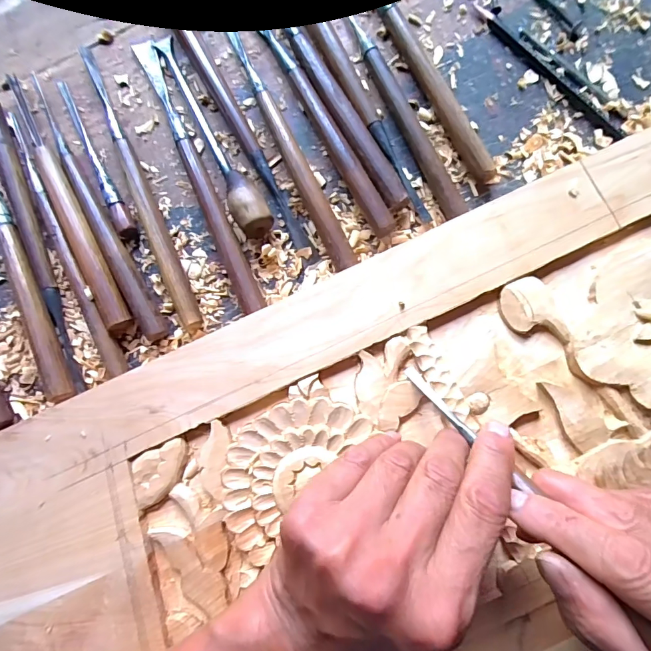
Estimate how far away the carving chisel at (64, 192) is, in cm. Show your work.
Edge pixels: (8, 81), (125, 332)
Physical size ≈ 22.0 cm
Apparent size = √((125 − 8)² + (332 − 81)²) = 277 px
Focal length ≈ 420 px
Depth = focal length × physical size ÷ apparent size = 420 × 22.0 ÷ 277 = 33.4 cm
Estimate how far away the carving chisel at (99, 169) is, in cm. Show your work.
Edge pixels: (56, 84), (136, 244)
Physical size ≈ 14.4 cm
Apparent size = √((136 − 56)² + (244 − 84)²) = 179 px
Depth = focal length × physical size ÷ apparent size = 420 × 14.4 ÷ 179 = 33.8 cm
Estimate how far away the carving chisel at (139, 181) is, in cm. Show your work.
Edge pixels: (81, 47), (197, 335)
Physical size ≈ 24.5 cm
Apparent size = √((197 − 81)² + (335 − 47)²) = 310 px
Depth = focal length × physical size ÷ apparent size = 420 × 24.5 ÷ 310 = 33.2 cm
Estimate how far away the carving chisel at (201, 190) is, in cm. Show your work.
Edge pixels: (141, 42), (254, 310)
Physical size ≈ 22.8 cm
Apparent size = √((254 − 141)² + (310 − 42)²) = 291 px
Depth = focal length × physical size ÷ apparent size = 420 × 22.8 ÷ 291 = 32.9 cm
